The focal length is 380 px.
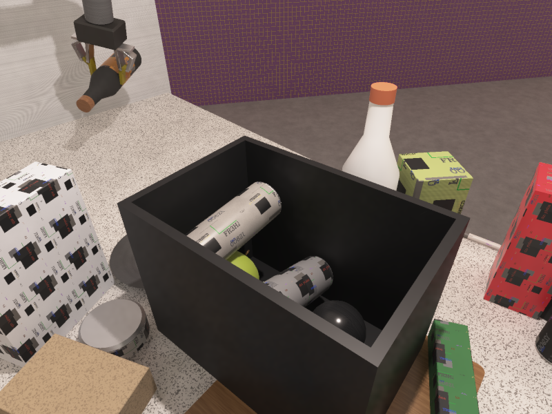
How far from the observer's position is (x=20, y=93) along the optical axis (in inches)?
39.08

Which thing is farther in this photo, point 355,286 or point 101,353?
point 355,286

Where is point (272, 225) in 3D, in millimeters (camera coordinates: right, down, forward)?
(-5, 28, 568)

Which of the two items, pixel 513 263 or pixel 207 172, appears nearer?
pixel 207 172

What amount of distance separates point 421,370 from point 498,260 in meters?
0.206

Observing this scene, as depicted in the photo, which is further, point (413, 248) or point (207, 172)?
point (207, 172)

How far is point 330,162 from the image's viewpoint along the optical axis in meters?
2.207

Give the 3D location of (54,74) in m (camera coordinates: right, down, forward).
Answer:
(-0.597, -0.357, 1.030)

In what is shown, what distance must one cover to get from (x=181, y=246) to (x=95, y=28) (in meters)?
0.620

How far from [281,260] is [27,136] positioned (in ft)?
2.807

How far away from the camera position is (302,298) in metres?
0.458

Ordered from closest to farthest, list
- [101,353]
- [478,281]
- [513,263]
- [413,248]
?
[413,248] → [101,353] → [513,263] → [478,281]

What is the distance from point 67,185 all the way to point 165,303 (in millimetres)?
194

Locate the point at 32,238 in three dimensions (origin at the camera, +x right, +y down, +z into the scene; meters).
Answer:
(-0.286, 0.037, 0.449)

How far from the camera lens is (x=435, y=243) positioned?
1.321 feet

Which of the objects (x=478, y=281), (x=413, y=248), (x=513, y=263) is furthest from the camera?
(x=478, y=281)

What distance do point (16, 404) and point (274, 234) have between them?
0.364m

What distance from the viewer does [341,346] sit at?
26.6 centimetres

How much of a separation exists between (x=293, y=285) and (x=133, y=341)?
0.727ft

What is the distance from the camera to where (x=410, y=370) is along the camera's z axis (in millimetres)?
482

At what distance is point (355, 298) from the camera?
0.529 metres

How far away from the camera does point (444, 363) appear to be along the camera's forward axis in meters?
0.445

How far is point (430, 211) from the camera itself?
38.9 centimetres
